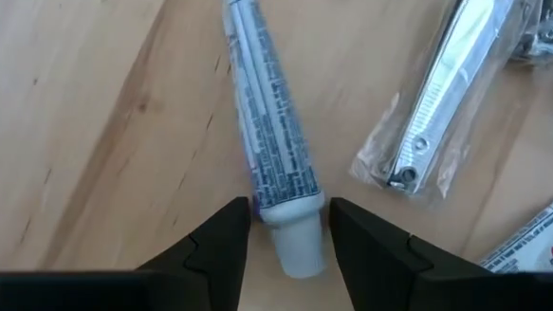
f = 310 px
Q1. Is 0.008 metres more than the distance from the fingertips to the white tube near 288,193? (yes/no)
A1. no

